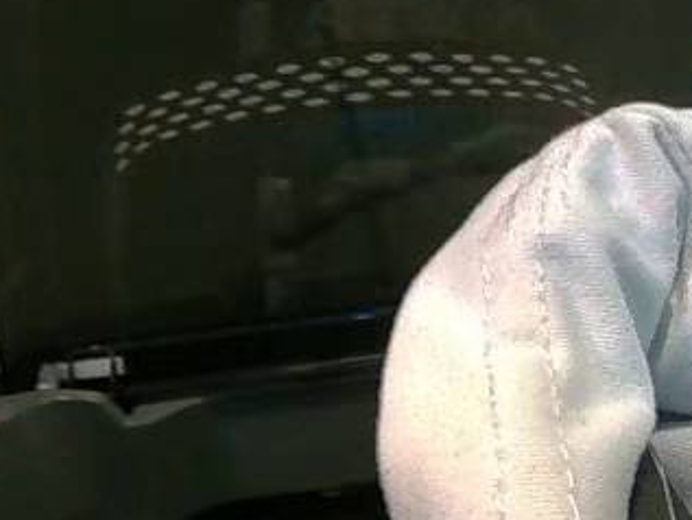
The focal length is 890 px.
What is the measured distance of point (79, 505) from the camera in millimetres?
469

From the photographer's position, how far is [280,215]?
50.7 cm

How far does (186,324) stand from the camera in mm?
514

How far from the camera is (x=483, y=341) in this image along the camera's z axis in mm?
78

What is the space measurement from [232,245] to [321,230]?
0.051m

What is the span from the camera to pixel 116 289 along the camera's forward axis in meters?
0.509

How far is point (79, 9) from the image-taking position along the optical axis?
0.480 m

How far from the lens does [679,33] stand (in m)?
0.483

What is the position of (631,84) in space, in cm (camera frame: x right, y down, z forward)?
(15.9, -9.8, 49.2)

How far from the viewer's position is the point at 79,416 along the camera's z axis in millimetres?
473

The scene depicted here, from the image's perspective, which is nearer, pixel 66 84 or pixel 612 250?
pixel 612 250

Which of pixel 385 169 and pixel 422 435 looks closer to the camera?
pixel 422 435

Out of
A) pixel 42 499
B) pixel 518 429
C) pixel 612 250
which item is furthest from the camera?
pixel 42 499

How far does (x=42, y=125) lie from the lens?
0.492 m

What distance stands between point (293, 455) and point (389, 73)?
0.218 m

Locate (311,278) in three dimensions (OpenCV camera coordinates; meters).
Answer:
(-0.020, 0.011, 0.513)

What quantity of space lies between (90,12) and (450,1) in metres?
0.188

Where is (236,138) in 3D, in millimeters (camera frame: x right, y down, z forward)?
(-59, -66, 499)

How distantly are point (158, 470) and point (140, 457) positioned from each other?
0.012m

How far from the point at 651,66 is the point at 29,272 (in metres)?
0.362

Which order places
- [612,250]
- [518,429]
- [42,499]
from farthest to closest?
[42,499] → [612,250] → [518,429]

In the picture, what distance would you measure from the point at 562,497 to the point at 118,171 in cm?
45.9
